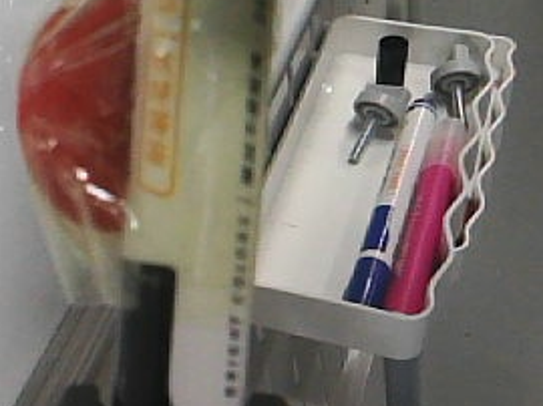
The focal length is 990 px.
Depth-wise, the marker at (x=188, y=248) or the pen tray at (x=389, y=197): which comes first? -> the marker
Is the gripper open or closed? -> It isn't clear from this photo whether the gripper is open or closed.
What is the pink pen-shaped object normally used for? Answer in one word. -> Marking
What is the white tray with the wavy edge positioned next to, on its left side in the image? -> A clear plastic package with a red object
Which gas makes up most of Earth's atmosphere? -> Nitrogen
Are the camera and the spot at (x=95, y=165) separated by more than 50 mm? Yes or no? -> yes
